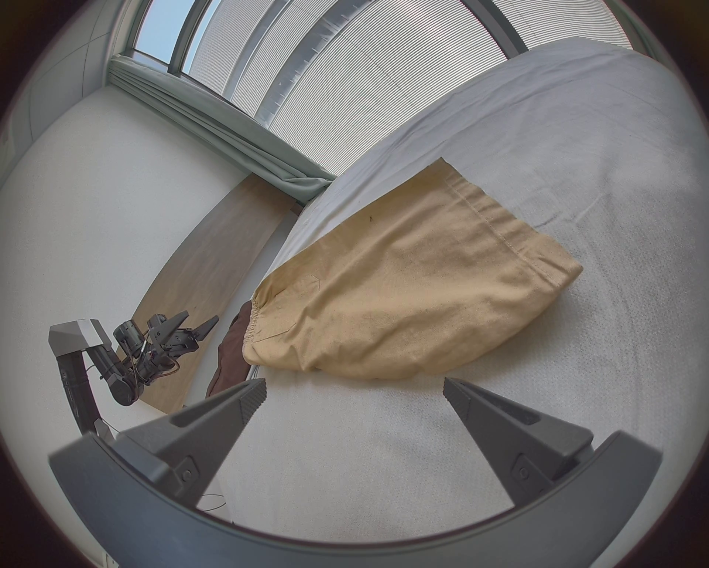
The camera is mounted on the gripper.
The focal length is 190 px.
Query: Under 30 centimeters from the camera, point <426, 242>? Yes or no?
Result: Yes
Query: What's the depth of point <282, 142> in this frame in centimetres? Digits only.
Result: 96.3
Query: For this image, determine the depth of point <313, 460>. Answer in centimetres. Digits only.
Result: 14.7
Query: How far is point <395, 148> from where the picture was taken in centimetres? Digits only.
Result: 53.6
